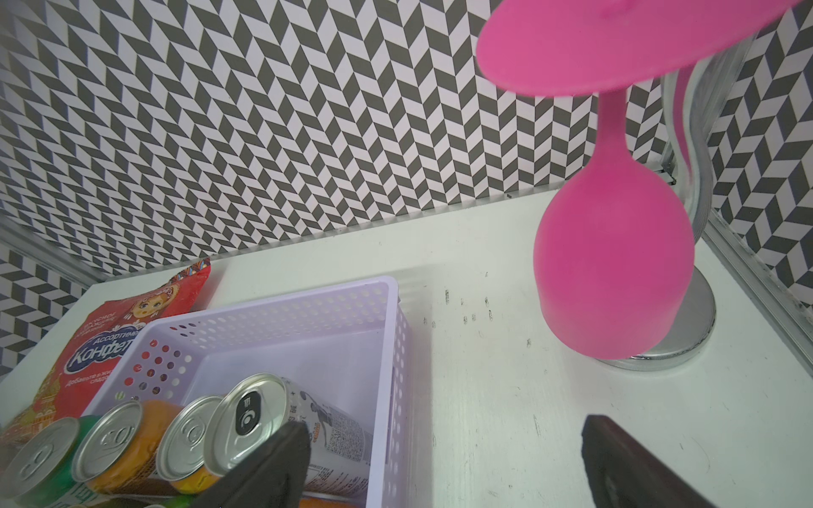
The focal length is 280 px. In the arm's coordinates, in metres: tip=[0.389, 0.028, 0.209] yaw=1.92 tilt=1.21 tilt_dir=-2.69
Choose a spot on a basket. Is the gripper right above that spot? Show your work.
Basket: at (328, 337)
Spot straight below the gripper: (484, 495)
Error right in the picture ~ -0.182 m
Error up in the picture ~ 0.154 m
Picture right, in the arm's axes = (cos(yaw), sin(yaw)) = (cos(1.92), sin(1.92)) = (-0.342, 0.940)
Picture up, in the arm's axes = (-sin(yaw), cos(yaw)) = (-0.940, -0.342)
Move = error right * picture right + error up * picture up = -0.182 * (-0.342, 0.940) + 0.154 * (-0.940, -0.342) = (-0.083, -0.224) m
Target = tip + move = (0.389, 0.028) + (-0.083, -0.224) = (0.306, -0.196) m
Distance to move = sqrt((-0.083)**2 + (-0.224)**2) = 0.239 m
Lined up (within 0.02 m)? 0.239 >= 0.02, so no
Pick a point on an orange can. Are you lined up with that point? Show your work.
Orange can: at (114, 459)
Spot straight below the gripper: (484, 495)
Error right in the picture ~ -0.266 m
Error up in the picture ~ 0.013 m
Picture right, in the arm's axes = (cos(yaw), sin(yaw)) = (cos(1.92), sin(1.92)) = (-0.342, 0.940)
Picture up, in the arm's axes = (-sin(yaw), cos(yaw)) = (-0.940, -0.342)
Move = error right * picture right + error up * picture up = -0.266 * (-0.342, 0.940) + 0.013 * (-0.940, -0.342) = (0.079, -0.254) m
Target = tip + move = (0.389, 0.028) + (0.079, -0.254) = (0.468, -0.226) m
Distance to move = sqrt(0.079**2 + (-0.254)**2) = 0.266 m
Lined up (within 0.02 m)? 0.266 >= 0.02, so no
